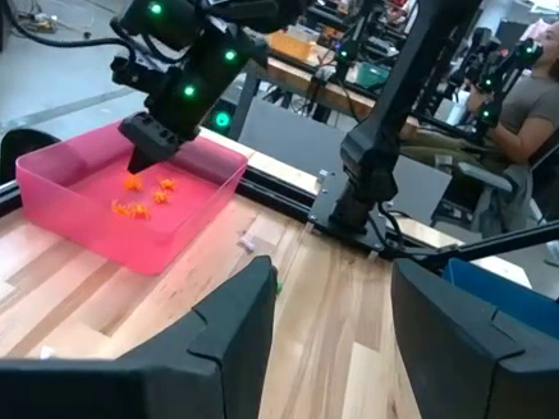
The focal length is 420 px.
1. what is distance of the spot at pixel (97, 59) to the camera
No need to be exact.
Roughly 351 centimeters.
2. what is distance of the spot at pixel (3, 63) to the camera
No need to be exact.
Roughly 287 centimeters.
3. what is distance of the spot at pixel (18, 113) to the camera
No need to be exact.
Roughly 239 centimeters.
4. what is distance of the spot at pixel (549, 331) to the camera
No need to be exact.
Roughly 56 centimeters.
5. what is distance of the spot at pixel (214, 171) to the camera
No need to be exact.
Roughly 66 centimeters.
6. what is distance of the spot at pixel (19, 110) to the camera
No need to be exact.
Roughly 242 centimeters.
